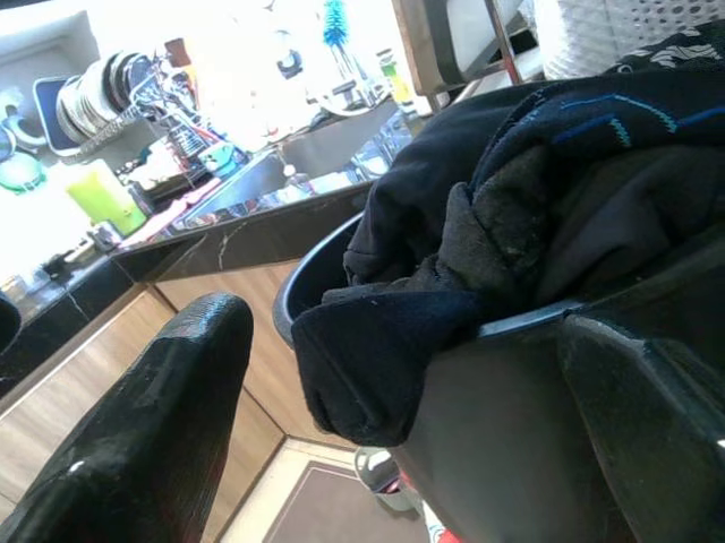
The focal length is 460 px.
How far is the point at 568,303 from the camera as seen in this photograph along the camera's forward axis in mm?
161

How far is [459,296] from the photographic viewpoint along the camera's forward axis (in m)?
0.179

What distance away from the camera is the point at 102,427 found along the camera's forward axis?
2.32 inches

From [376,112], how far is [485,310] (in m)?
0.958

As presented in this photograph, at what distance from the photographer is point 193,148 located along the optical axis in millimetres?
1410

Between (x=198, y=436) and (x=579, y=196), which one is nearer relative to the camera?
(x=198, y=436)

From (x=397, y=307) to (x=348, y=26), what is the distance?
988 mm

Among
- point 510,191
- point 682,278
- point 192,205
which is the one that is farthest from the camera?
point 192,205

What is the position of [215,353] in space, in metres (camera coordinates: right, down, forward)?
(-0.025, 0.014, 0.078)

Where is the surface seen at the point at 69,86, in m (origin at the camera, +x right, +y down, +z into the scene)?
(-0.966, -0.600, 1.493)

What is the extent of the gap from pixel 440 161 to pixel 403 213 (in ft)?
0.117

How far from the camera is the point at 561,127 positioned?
185 millimetres

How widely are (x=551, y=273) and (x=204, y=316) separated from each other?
13.9cm

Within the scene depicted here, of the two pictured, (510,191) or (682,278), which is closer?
(682,278)

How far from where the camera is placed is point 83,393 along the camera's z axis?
1.133 m

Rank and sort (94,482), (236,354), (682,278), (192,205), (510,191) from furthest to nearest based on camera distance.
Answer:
1. (192,205)
2. (510,191)
3. (682,278)
4. (236,354)
5. (94,482)

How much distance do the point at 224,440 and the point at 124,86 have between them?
1552 millimetres

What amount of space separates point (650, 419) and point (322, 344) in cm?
10.0

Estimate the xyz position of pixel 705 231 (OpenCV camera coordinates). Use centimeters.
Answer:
(12.0, -1.4, 16.3)

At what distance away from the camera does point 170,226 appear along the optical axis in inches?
46.15

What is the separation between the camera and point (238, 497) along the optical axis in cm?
140.8

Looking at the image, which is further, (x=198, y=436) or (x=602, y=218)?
(x=602, y=218)

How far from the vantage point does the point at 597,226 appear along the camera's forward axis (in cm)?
16.7
